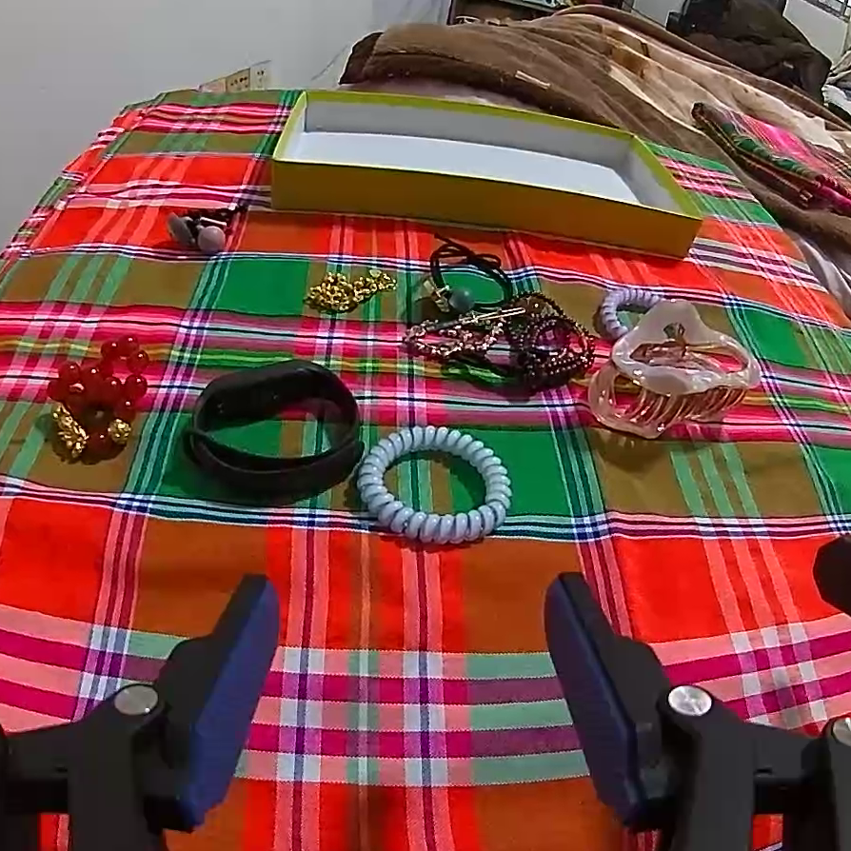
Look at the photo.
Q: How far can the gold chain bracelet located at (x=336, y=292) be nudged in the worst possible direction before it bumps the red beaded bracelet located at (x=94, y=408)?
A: 4 inches
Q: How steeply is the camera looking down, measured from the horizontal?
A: 48 deg
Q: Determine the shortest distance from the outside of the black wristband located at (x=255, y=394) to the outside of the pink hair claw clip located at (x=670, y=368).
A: 4 inches
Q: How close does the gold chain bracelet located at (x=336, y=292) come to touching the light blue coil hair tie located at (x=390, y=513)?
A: 3 inches
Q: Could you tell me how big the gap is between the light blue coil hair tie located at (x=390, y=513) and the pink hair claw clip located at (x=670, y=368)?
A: 2 inches
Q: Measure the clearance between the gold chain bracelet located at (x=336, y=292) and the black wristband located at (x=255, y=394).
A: 2 inches
